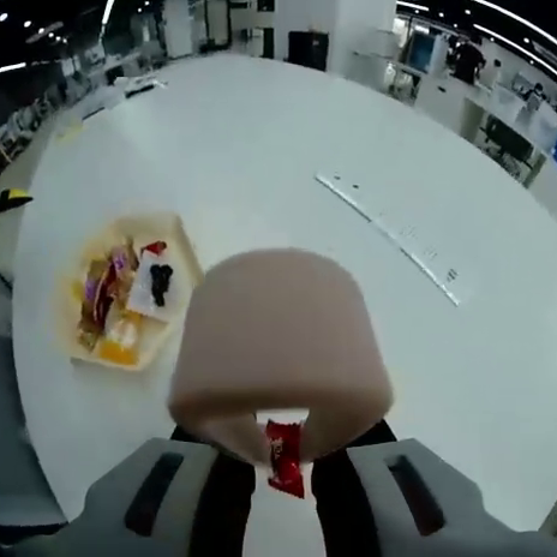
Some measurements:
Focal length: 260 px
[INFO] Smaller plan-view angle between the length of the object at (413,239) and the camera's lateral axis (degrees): 53 deg
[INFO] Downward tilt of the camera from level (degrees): 59 deg
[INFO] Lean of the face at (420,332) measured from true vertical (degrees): 90 deg
